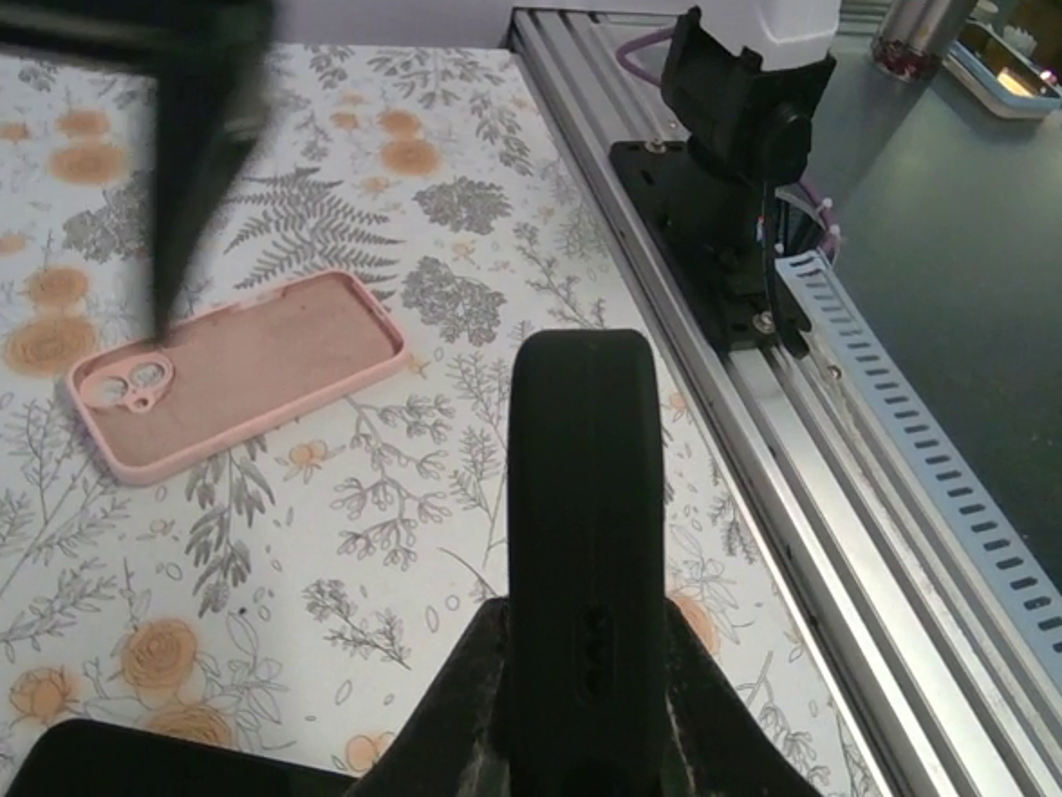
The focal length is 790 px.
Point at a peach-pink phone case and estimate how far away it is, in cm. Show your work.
Pixel: (286, 349)
Edge pixels: (91, 433), (378, 302)
Span in pixels = sqrt((378 - 91)**2 + (433 - 302)**2) = 315 px
Actual span ~ 15.4 cm
Depth = focal length * actual span / span in pixels = 790 * 15.4 / 315 = 38.6 cm
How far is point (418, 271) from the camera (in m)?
0.468
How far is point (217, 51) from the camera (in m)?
0.171
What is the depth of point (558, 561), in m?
0.063
